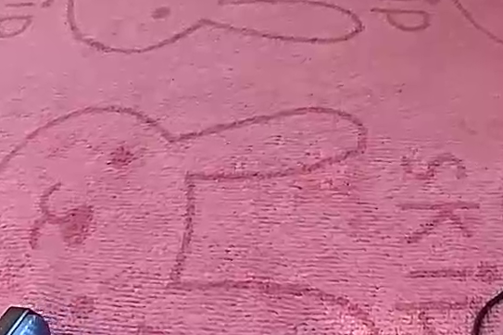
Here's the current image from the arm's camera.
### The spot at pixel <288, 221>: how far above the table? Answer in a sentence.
Its height is 0.0 cm.

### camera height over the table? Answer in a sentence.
It's 11.3 cm up.

